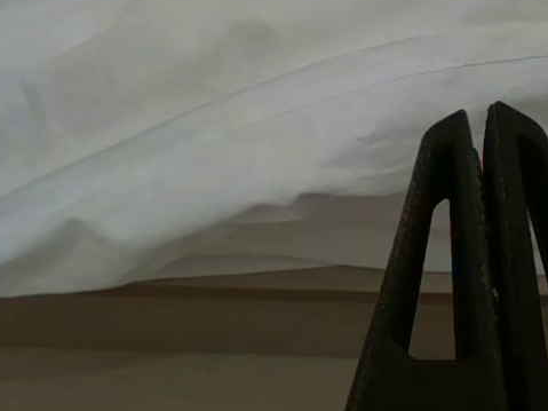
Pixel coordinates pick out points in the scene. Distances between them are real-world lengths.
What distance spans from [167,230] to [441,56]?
12.9 centimetres

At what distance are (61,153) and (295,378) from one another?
0.629m

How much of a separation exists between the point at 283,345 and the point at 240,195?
26.92 inches

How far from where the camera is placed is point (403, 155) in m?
0.272

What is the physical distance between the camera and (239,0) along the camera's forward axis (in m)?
0.294

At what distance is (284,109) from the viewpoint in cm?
28.1

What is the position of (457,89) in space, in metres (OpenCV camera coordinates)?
(0.066, -0.042, 0.265)

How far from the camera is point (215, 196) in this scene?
11.58 inches

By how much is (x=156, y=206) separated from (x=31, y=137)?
88mm

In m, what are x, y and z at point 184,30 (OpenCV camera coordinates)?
(-0.035, -0.070, 0.304)

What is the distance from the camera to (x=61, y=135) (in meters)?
0.350

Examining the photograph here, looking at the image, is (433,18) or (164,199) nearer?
(433,18)

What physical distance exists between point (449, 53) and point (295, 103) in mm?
60

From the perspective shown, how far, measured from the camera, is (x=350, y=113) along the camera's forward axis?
0.884 feet

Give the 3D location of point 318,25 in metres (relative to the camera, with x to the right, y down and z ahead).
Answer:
(0.017, -0.068, 0.280)

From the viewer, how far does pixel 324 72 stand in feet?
0.906

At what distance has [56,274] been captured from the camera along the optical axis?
0.362 m

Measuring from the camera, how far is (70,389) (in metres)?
0.981

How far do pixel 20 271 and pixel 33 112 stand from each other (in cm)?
7.2

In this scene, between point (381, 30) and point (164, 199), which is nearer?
point (381, 30)
